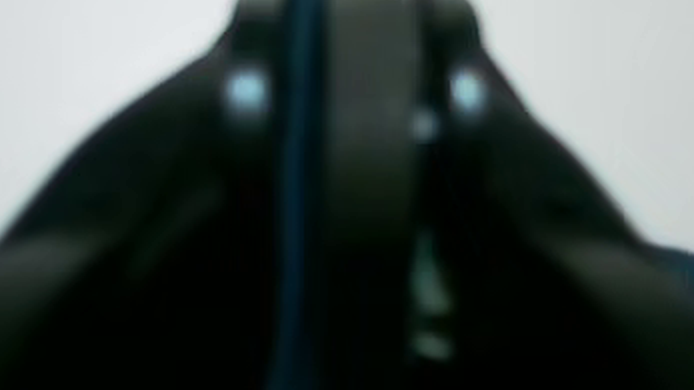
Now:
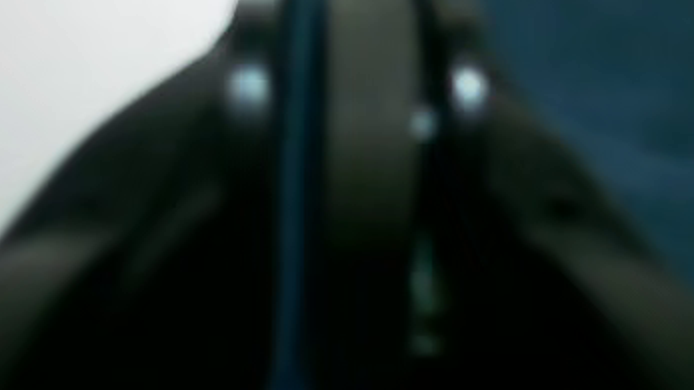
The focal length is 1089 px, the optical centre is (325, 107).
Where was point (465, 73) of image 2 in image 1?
on the gripper
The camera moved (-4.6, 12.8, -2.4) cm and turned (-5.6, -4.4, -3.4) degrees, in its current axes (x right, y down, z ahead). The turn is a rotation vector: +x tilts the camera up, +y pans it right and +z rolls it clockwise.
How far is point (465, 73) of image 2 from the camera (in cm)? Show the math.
Match in image 1: it moves with the camera, so can't triangulate
Depth by eye ≈ 10.1 cm
